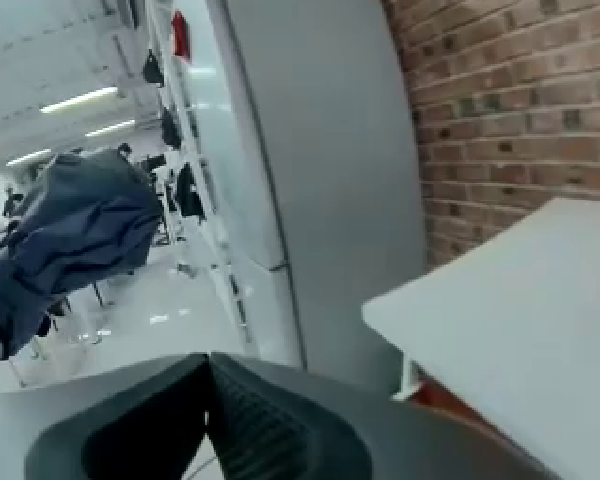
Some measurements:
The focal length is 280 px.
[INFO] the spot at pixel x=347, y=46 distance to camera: 0.69 m
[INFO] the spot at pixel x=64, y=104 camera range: 2.80 m
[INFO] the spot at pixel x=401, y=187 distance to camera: 0.86 m
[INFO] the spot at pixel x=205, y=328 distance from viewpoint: 1.68 m
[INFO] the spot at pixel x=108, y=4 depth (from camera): 1.83 m
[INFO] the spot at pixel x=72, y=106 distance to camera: 2.92 m
